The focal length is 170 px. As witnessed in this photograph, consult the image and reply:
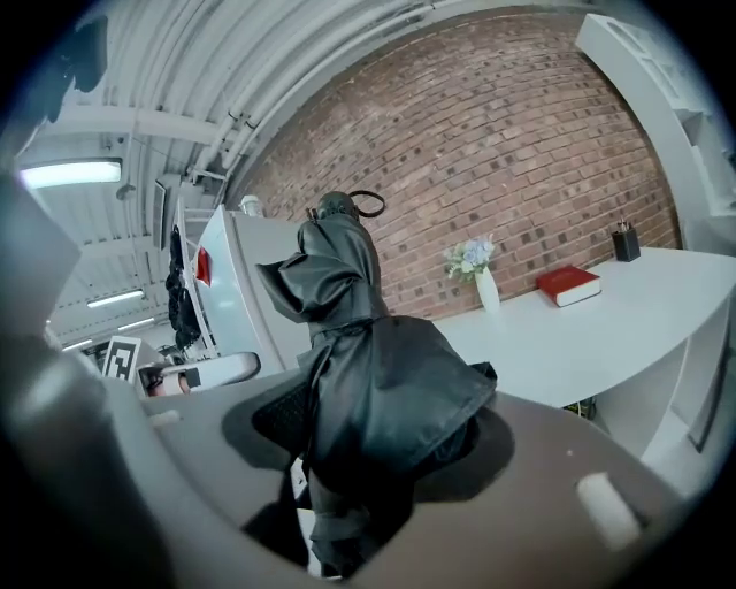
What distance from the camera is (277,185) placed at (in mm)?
1191

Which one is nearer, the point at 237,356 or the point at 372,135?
the point at 237,356

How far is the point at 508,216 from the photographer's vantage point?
0.610 meters

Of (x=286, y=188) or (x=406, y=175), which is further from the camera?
(x=286, y=188)

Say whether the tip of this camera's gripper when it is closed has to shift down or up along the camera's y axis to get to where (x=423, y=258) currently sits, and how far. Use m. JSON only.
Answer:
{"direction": "up", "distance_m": 0.213}

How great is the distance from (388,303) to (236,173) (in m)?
2.020

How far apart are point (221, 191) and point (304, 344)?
6.328 ft

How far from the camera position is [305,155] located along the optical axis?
3.341 ft

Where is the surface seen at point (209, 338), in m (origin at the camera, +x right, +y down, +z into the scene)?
(-0.870, 0.268, 0.753)

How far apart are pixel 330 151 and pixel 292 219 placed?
1.779 feet

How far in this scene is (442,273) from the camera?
80.1 cm

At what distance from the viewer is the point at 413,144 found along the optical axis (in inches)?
28.25

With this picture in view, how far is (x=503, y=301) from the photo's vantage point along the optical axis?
2.207 feet

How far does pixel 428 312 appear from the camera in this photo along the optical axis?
0.869 m

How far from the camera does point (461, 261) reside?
601 mm

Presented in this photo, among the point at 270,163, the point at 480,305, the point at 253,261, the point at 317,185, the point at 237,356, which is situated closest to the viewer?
the point at 237,356

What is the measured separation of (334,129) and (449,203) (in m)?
0.890

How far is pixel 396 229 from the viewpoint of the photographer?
86.0cm

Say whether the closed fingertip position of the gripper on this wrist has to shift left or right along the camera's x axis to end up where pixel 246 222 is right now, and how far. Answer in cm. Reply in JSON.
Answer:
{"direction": "left", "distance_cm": 48.7}

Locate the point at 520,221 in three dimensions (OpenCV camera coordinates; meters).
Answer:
(0.677, -0.305, 0.590)

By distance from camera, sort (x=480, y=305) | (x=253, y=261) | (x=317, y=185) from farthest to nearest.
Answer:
(x=317, y=185) > (x=480, y=305) > (x=253, y=261)

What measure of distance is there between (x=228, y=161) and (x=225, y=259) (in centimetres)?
137.5

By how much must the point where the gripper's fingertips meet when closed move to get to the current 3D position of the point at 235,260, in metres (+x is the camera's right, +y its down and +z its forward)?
(-0.458, -0.159, 0.419)

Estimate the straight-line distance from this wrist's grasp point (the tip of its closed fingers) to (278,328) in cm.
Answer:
60.0

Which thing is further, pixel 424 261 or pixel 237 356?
pixel 424 261

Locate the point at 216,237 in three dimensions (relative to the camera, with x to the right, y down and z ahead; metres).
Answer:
(-0.581, -0.206, 0.536)

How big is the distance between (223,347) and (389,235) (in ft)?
3.385
